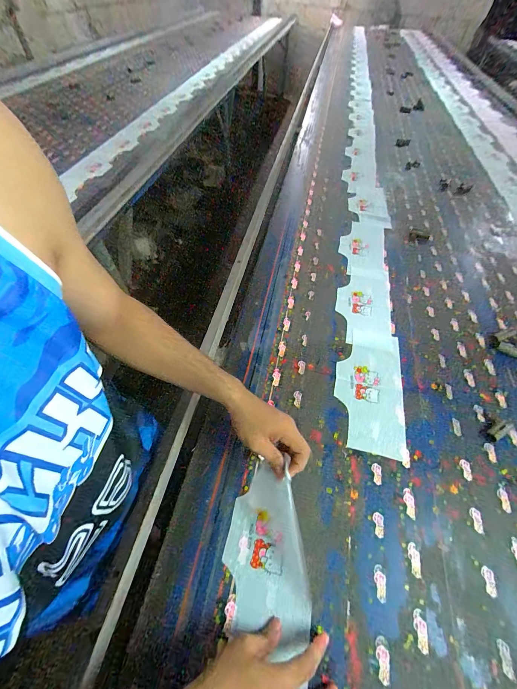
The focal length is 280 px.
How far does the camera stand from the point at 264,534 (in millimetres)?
436

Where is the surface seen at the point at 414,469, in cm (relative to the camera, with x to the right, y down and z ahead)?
(27.6, 22.1, 49.4)

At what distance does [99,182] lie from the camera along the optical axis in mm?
1239

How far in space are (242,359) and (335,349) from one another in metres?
0.219

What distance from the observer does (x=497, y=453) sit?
0.510 metres

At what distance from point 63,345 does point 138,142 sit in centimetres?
163.8

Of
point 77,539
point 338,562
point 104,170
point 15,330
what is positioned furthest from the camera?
point 104,170

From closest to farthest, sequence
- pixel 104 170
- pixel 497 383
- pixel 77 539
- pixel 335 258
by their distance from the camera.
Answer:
pixel 77 539 → pixel 497 383 → pixel 335 258 → pixel 104 170

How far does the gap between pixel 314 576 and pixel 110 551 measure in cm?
29.8

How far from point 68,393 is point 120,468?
160mm

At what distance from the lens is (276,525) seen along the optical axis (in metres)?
0.439

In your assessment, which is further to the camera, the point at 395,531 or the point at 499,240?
the point at 499,240

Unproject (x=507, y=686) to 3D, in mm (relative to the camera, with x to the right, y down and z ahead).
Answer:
(310, 427, 348)

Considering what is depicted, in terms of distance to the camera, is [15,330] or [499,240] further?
[499,240]

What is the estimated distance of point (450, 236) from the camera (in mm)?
939

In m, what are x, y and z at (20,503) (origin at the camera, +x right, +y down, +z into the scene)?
(-0.184, 0.123, 0.216)

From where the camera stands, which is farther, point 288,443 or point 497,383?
point 497,383

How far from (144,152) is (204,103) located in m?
1.267

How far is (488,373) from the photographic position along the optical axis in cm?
61.6

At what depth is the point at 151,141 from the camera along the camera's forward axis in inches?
56.84

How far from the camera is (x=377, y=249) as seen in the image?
899 millimetres

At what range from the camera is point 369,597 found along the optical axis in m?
0.395

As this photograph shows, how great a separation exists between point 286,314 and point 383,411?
0.317 m
